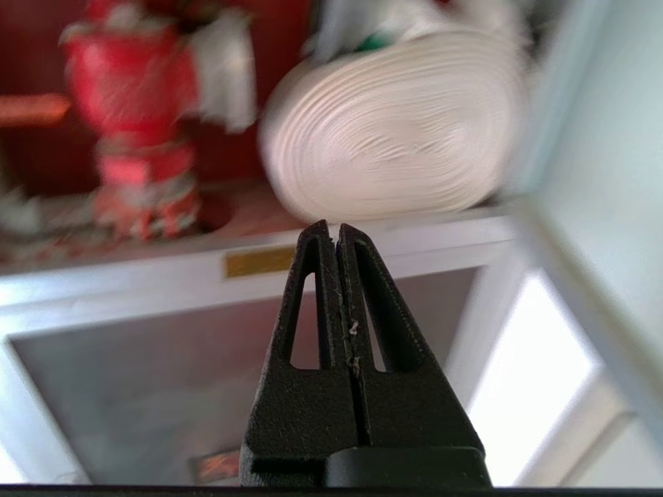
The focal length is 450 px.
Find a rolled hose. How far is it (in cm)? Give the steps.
Location: (397, 130)
Opposite edges: (385, 47), (402, 214)
Size in pixels = √((402 - 385)² + (214 - 47)²) = 168 px
Physical size ≈ 18.2 cm
Distance = focal length × physical size / size in pixels = 450 × 18.2 / 168 = 48.8 cm
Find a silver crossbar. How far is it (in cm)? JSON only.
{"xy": [164, 276], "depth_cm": 46.5}
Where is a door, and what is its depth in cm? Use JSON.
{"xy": [647, 137], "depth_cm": 35.3}
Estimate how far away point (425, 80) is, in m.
0.45
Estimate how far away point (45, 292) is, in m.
0.45
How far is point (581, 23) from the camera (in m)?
0.38
